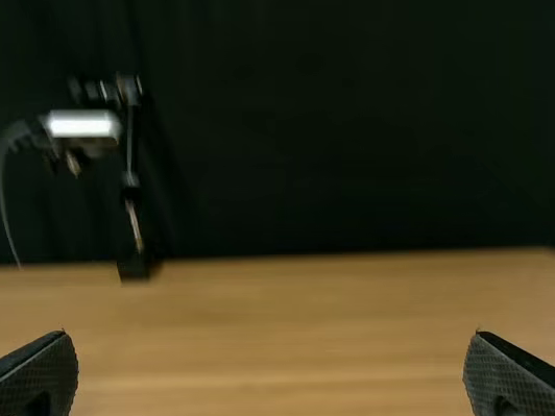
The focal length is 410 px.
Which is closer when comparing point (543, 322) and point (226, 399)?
point (226, 399)

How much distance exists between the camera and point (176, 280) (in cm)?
64.4

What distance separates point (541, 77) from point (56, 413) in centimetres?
77.6

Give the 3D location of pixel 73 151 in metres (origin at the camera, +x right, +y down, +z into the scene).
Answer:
(-0.265, -0.073, 0.518)

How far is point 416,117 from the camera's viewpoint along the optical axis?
0.681 metres

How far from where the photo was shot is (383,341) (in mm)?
523

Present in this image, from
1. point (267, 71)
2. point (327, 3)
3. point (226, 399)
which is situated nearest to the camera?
point (226, 399)

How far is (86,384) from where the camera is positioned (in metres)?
0.476

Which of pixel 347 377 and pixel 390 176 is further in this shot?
pixel 390 176

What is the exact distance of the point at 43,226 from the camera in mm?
788

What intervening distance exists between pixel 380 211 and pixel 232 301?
33.4 centimetres

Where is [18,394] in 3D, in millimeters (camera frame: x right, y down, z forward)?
(-49, 35, 74)

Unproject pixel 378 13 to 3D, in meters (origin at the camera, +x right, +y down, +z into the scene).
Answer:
(0.152, -0.295, 0.610)

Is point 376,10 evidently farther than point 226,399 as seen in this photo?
Yes

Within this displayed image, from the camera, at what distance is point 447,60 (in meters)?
0.639

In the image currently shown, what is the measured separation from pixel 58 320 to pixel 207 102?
0.405 meters

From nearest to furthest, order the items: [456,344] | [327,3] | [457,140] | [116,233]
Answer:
[456,344]
[327,3]
[457,140]
[116,233]

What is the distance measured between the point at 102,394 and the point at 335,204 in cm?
48.2

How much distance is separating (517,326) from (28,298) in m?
0.706

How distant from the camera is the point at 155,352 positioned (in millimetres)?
515

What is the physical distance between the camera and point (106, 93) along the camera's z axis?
0.664m

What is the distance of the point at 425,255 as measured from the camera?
0.682m

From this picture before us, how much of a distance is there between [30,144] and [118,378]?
0.307 meters
